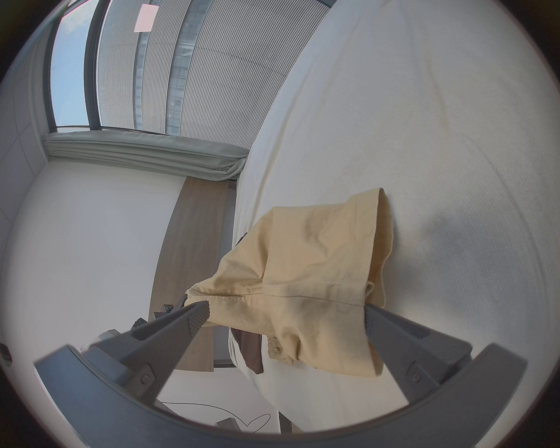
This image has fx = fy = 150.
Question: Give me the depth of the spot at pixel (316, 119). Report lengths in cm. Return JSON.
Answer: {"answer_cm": 32.2}

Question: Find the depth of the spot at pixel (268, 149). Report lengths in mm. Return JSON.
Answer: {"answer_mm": 651}

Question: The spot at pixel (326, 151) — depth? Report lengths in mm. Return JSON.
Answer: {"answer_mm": 274}

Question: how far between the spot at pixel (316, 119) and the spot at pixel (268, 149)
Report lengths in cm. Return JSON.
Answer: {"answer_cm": 36.7}

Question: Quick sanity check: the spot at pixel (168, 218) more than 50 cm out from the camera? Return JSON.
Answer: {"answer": true}

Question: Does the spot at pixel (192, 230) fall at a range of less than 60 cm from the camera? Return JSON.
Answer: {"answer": false}

